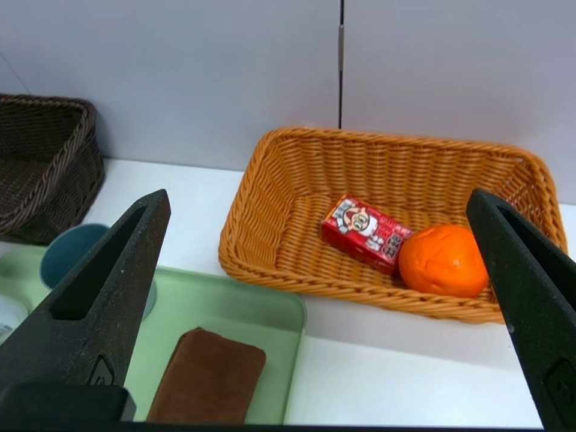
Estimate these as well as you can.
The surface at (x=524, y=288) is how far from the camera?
0.087 m
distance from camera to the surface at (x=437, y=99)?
0.386 m
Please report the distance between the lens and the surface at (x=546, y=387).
0.078 m
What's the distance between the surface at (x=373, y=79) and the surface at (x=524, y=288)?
0.332 m
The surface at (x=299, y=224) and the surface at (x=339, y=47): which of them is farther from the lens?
The surface at (x=299, y=224)
